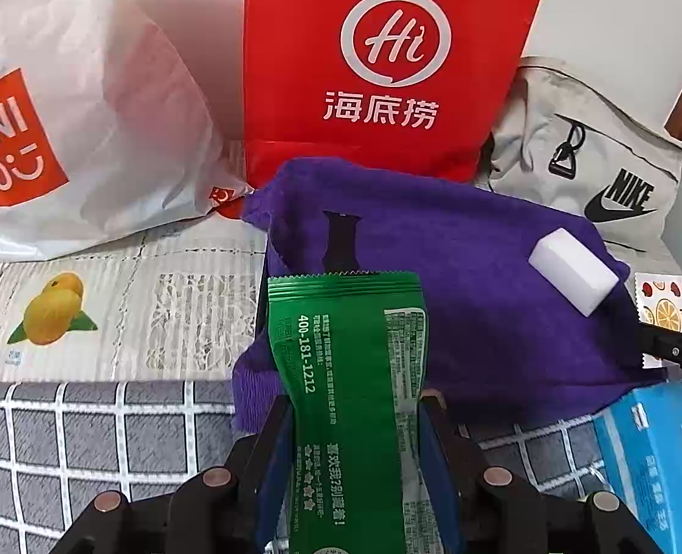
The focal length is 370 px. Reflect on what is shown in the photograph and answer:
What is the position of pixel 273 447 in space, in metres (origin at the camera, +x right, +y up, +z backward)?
(-0.018, -0.044, -0.088)

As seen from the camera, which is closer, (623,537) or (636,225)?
(623,537)

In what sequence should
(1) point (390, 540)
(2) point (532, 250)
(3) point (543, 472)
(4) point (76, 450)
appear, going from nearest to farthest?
(1) point (390, 540) → (4) point (76, 450) → (3) point (543, 472) → (2) point (532, 250)

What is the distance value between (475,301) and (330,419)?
0.210 metres

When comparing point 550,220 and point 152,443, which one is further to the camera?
point 550,220

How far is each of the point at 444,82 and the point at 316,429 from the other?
284 mm

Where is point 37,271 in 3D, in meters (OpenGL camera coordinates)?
(-0.264, 0.012, -0.244)

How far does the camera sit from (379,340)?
4.77 inches

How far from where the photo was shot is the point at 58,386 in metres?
0.175

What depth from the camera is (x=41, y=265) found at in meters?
0.249

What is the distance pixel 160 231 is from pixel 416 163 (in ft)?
0.784

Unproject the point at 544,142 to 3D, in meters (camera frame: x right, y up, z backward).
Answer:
(0.212, 0.147, -0.335)

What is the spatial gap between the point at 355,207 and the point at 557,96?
0.249 m

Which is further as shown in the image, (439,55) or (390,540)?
(439,55)

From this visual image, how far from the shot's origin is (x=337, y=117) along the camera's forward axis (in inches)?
11.59

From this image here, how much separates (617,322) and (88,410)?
0.432 meters

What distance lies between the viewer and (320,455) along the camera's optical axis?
108 mm

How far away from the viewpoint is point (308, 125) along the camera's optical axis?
11.76 inches

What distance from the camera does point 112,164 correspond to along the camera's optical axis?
20.4 centimetres

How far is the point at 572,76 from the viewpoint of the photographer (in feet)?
0.957

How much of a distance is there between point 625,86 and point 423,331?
0.607m

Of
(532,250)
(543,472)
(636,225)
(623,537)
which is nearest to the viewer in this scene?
(623,537)

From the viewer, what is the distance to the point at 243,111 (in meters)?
0.305
